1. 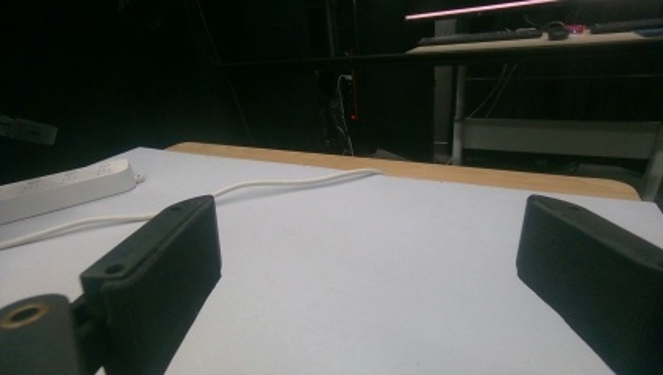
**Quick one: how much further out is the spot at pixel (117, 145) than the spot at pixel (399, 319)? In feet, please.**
3.2

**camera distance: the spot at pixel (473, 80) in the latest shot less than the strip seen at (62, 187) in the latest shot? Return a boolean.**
false

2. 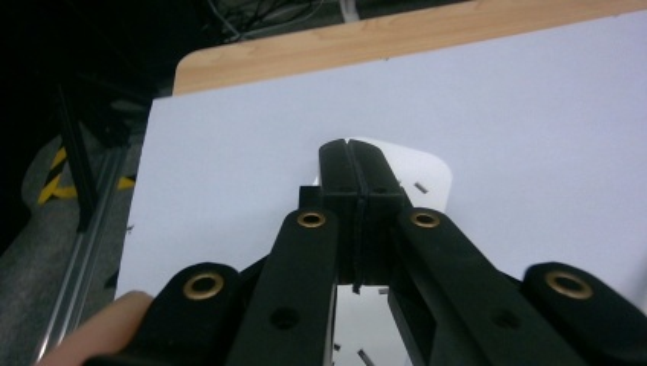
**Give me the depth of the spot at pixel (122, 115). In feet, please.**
3.9

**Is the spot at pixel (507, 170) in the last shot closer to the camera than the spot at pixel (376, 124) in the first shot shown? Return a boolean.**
true

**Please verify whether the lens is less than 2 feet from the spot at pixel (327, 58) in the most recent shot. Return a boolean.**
true

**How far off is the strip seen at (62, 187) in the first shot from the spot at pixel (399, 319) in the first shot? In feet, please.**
1.5

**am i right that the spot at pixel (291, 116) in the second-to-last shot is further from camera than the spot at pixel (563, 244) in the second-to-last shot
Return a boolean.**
true

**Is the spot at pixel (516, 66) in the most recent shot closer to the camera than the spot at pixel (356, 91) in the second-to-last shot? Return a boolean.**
true

